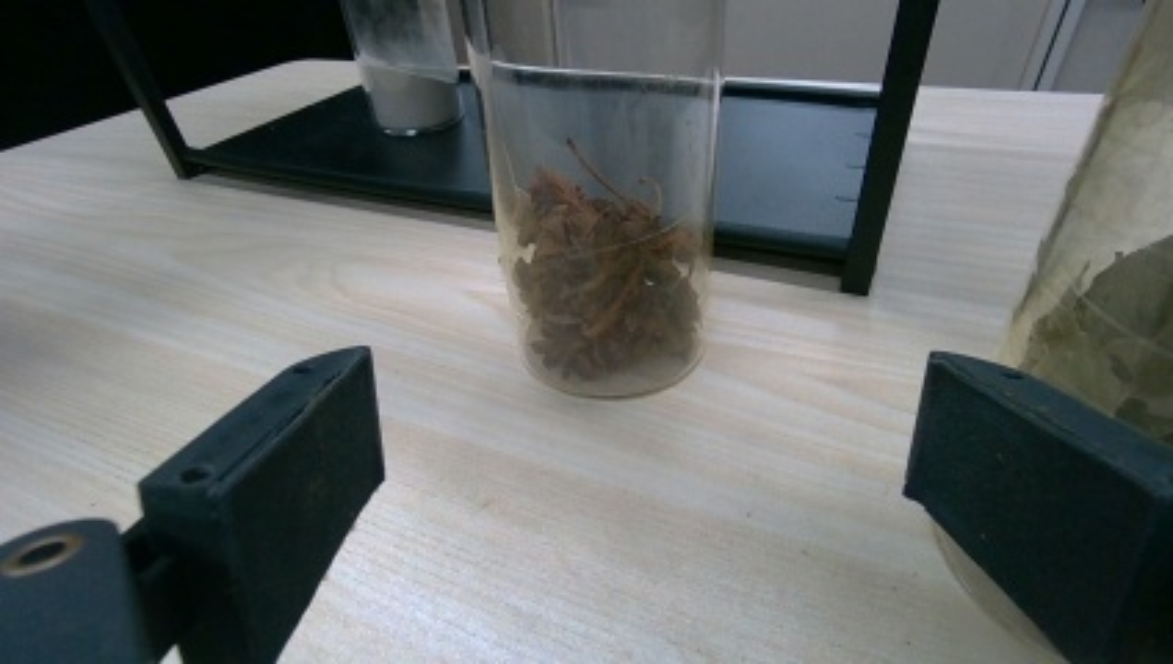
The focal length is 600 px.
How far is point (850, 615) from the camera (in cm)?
12.9
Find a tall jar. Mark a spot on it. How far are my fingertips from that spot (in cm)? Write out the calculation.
Where the fingertips would meet: pixel (633, 367), depth ≈ 11.2 cm
Tall jar: pixel (596, 73), depth ≈ 13.6 cm
Forward = object depth - fingertip depth = 13.6 - 11.2 = 2.4 cm
Right of the fingertips ≈ -0.6 cm
Down from the fingertips ≈ -6.5 cm
Total distance = sqrt(forward^2 + right^2 + down^2) = sqrt(2.4^2 + (-0.6)^2 + (-6.5)^2) = 7.0 cm
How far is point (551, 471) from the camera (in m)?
0.17
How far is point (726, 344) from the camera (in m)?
0.21
